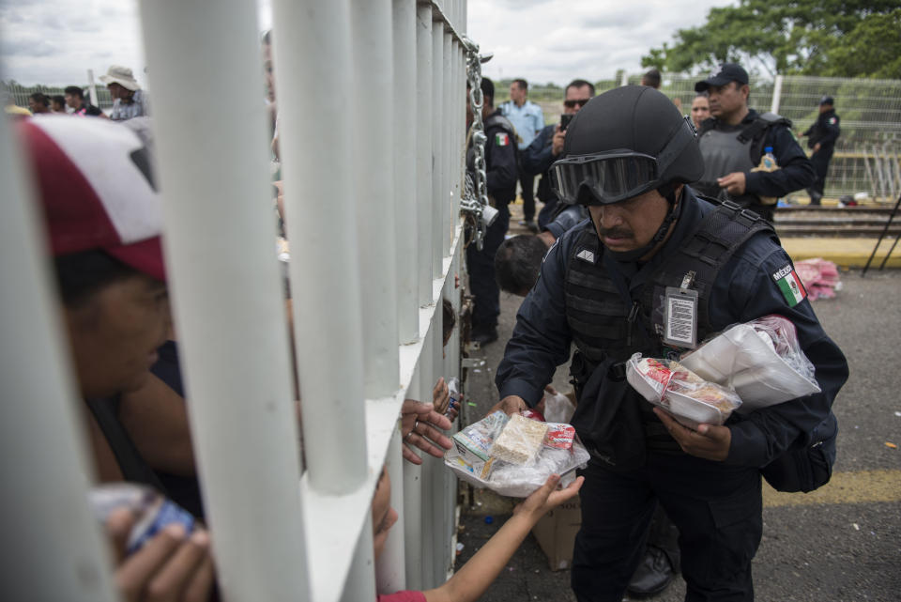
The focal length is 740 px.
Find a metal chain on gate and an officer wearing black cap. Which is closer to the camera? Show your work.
Metal chain on gate: pixel (479, 141), depth ≈ 214.4 cm
Officer wearing black cap: pixel (747, 147), depth ≈ 285.2 cm
Depths: 214.4 < 285.2
Closer: metal chain on gate
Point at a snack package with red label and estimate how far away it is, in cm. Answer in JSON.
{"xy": [517, 455], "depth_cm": 126.9}
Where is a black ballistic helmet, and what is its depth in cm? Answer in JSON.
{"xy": [625, 147], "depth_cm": 129.4}
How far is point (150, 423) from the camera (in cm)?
91.4
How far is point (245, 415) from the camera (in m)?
0.604
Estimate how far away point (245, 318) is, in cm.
59.1
